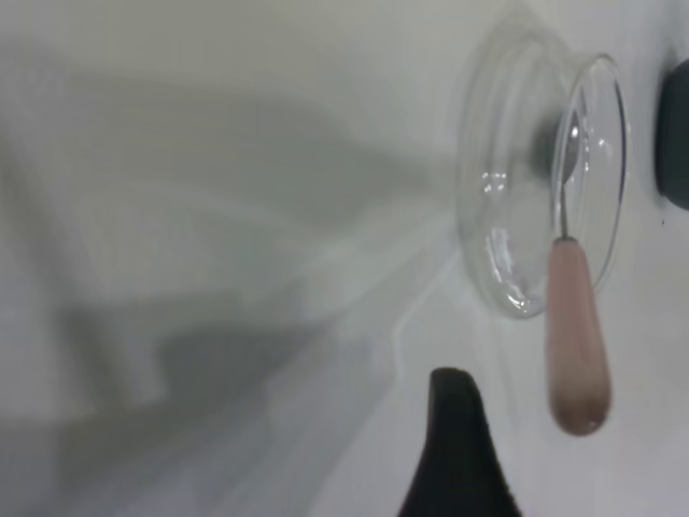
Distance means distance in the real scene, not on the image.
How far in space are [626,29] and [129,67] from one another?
0.274 m

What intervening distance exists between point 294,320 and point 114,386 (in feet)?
0.138

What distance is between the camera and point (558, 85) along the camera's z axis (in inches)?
9.53

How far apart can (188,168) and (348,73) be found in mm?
49

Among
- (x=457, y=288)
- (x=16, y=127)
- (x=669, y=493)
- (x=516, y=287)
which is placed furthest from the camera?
(x=669, y=493)

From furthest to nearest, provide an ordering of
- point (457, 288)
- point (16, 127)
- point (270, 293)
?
point (457, 288) → point (270, 293) → point (16, 127)

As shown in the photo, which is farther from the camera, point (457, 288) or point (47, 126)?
point (457, 288)

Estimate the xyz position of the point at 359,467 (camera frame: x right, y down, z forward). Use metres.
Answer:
(0.002, 0.049, 0.161)

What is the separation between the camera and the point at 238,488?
126mm

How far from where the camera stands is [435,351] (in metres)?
0.188

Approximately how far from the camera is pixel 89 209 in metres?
0.095

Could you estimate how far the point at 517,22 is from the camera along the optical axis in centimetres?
21.0

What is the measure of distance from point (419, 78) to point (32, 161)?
10.3 centimetres

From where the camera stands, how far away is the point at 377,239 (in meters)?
0.157

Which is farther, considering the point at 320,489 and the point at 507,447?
the point at 507,447

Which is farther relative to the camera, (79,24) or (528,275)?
(528,275)

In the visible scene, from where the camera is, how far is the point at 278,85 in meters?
0.125

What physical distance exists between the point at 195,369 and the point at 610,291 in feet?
0.884

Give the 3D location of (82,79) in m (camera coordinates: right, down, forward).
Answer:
(-0.037, -0.026, 0.093)

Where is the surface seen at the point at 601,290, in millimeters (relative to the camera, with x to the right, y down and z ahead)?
(119, 12, 318)

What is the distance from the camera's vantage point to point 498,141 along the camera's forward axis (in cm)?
20.7

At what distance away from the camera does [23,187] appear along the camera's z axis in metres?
0.087
